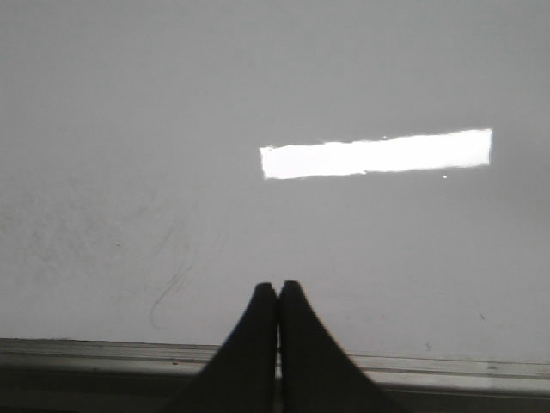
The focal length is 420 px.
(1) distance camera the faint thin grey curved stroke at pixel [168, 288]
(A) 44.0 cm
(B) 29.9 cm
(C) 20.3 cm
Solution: B
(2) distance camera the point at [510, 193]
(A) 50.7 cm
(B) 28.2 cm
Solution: B
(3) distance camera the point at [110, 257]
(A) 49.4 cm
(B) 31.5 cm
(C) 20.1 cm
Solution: B
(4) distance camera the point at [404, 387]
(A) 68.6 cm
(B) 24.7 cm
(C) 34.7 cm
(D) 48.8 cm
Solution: B
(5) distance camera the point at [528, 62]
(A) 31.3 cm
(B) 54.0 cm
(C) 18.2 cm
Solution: A
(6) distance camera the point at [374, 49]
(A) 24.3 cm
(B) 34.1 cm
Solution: B
